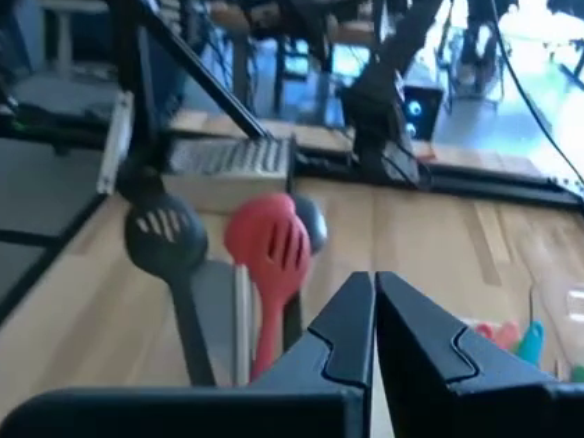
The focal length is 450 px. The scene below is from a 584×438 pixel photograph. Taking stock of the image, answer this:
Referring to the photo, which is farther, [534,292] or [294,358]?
[534,292]

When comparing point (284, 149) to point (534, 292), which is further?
point (284, 149)

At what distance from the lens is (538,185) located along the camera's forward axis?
74.3 centimetres

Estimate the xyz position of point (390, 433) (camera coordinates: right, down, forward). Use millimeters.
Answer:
(88, 191, 397)

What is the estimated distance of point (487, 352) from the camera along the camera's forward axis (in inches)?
2.55

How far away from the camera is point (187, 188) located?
624mm

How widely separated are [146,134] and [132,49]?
0.126 m

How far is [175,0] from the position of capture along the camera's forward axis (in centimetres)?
171.9

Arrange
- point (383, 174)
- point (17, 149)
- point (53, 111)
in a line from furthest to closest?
1. point (17, 149)
2. point (53, 111)
3. point (383, 174)

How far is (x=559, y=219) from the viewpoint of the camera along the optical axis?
2.266 ft

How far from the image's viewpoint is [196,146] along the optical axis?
26.81 inches

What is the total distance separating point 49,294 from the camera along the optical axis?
20.11 inches

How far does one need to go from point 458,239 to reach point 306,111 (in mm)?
2317

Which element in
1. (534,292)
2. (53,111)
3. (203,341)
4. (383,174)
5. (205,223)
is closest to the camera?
(203,341)

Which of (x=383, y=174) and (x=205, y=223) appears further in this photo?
(x=383, y=174)

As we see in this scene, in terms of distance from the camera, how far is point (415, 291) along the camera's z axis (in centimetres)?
9.0

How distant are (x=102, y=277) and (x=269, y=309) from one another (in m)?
0.256

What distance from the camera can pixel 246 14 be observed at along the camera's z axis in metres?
0.425

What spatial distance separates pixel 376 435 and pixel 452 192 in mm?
446

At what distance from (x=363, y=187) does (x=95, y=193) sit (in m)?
0.398

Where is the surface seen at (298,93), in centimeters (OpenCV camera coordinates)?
(5.0, -84.9, 308.7)

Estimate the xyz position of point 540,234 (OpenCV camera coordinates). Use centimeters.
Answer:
(38.0, 2.3, 65.6)

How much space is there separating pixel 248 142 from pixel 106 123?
27.1cm
